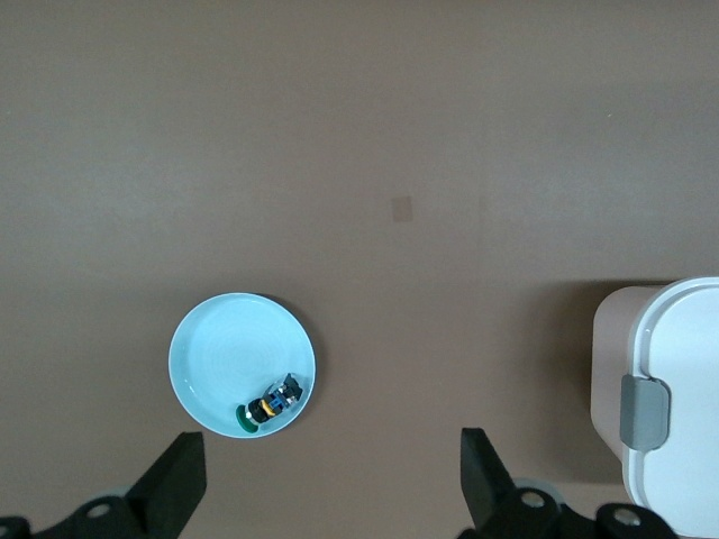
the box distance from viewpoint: 14.8 in
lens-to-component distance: 20.4 in
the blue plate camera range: 21.7 in
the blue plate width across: 7.3 in
